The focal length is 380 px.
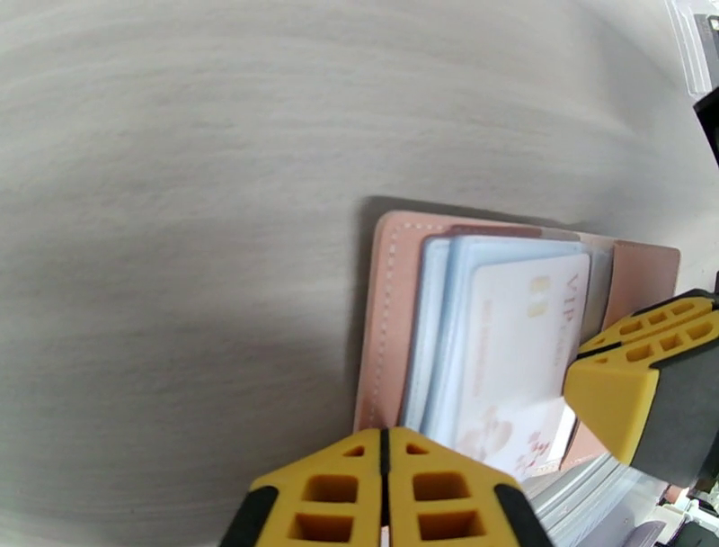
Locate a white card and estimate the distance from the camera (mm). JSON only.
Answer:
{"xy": [517, 352], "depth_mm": 101}

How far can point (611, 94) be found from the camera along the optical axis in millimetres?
133

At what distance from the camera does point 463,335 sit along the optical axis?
0.091m

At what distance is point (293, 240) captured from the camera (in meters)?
0.078

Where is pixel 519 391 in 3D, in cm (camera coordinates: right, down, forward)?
(4.5, 3.9, 10.5)

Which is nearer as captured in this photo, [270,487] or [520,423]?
[270,487]

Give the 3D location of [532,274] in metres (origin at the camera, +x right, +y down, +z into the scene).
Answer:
(0.045, 0.003, 0.099)

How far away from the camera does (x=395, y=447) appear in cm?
7.7

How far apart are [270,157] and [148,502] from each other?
0.091m

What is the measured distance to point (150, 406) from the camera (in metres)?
0.067

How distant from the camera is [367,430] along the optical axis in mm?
86

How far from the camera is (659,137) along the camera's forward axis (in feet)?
0.548

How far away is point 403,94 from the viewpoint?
0.085 meters

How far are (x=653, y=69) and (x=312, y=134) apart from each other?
0.776 ft

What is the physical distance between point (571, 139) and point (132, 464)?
16.9cm

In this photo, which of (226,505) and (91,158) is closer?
(91,158)

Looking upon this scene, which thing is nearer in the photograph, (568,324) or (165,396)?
(165,396)

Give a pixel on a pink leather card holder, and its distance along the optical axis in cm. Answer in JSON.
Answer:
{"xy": [391, 297], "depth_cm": 8.5}

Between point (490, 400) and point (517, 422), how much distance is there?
1.9 cm
